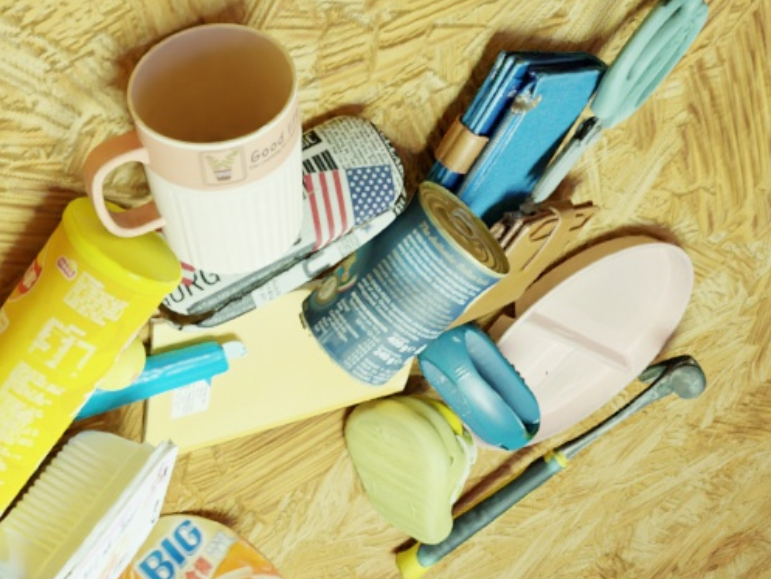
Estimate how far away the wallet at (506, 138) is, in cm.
90.3
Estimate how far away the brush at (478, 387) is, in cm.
105.1
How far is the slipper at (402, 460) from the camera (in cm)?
111.8
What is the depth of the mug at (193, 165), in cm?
73.1
